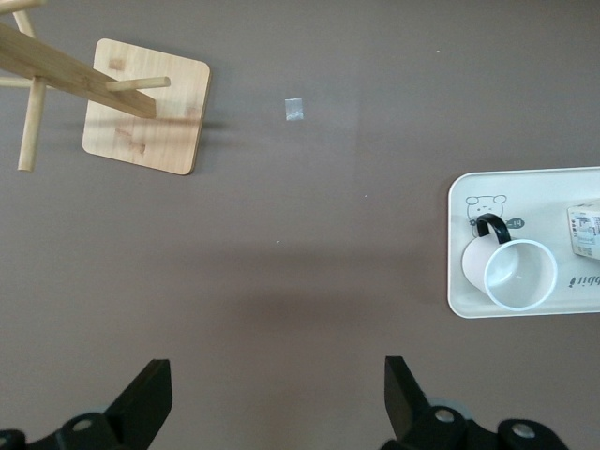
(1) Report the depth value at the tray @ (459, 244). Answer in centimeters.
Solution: 53.6
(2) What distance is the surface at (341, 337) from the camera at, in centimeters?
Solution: 55.8
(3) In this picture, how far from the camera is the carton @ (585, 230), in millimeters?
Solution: 504
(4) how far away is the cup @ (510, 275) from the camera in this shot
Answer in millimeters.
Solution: 543
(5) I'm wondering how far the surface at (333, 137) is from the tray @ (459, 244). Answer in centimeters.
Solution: 24.4
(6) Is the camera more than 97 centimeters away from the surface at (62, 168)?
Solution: no
